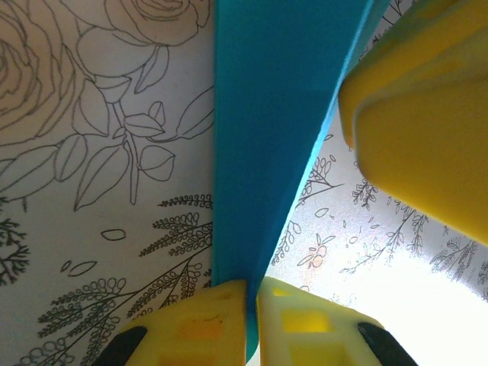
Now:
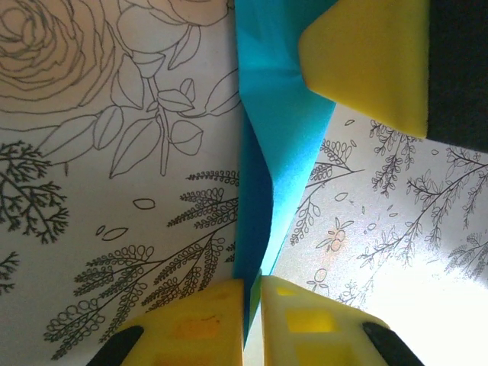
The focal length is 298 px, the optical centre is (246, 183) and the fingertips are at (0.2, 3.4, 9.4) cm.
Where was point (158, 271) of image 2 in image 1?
[132, 303]
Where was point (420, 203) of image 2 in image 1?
[401, 213]
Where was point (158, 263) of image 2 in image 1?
[131, 295]
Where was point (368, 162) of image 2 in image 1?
[348, 176]
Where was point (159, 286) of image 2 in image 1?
[133, 318]
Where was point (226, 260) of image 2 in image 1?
[203, 285]
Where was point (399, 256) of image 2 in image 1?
[382, 266]
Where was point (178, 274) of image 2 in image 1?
[153, 305]
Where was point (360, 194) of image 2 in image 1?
[340, 209]
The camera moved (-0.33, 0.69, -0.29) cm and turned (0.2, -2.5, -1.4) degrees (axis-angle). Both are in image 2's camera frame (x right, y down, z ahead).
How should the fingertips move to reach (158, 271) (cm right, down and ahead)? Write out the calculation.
Same point in image 1: (132, 303)
Lens distortion: small
With the camera's turn undone = (132, 303) rotated by (-0.2, 2.5, 1.4) degrees = (144, 300)
Shift in y = 300 − 271 = 29 px
Pixels from centre = 300 − 183 = 117 px
Depth = (focal length × move down − pixels from centre × move ahead) ÷ shift = (298 × 0.69 − 117 × (-0.29)) ÷ 29 = (205.62 − (-33.93)) ÷ 29 = 239.55 ÷ 29 = 8.3 cm
Right of the camera = (x − centre x) × depth ÷ focal length = (158 − 246) × 8.3 ÷ 298 = -2.5 cm
Down from the camera = (y − centre y) × depth ÷ focal length = (271 − 183) × 8.3 ÷ 298 = 2.5 cm
From the fingertips = (right, down, depth) − fingertips = (-2.5, 2.5, 8.3) − (0.2, 3.4, 9.4) = (-2.7, -0.9, -1.1) cm
Would the fingertips close on that exact spot? maybe
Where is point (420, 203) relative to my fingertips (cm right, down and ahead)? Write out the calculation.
Same point in image 1: (401, 213)
Lens distortion: small
With the camera's turn undone = (401, 213) rotated by (-0.2, 2.5, 1.4) degrees = (417, 219)
Shift in y = 219 − 203 = 16 px
Pixels from centre = 219 − 183 = 36 px
Depth = (focal length × move down − pixels from centre × move ahead) ÷ shift = (298 × 0.69 − 36 × (-0.29)) ÷ 16 = (205.62 − (-10.44)) ÷ 16 = 216.06 ÷ 16 = 13.5 cm
Right of the camera = (x − centre x) × depth ÷ focal length = (420 − 246) × 13.5 ÷ 298 = 7.9 cm
Down from the camera = (y − centre y) × depth ÷ focal length = (203 − 183) × 13.5 ÷ 298 = 0.9 cm
From the fingertips = (right, down, depth) − fingertips = (7.9, 0.9, 13.5) − (0.2, 3.4, 9.4) = (7.7, -2.5, 4.1) cm
Would the fingertips close on that exact spot? no
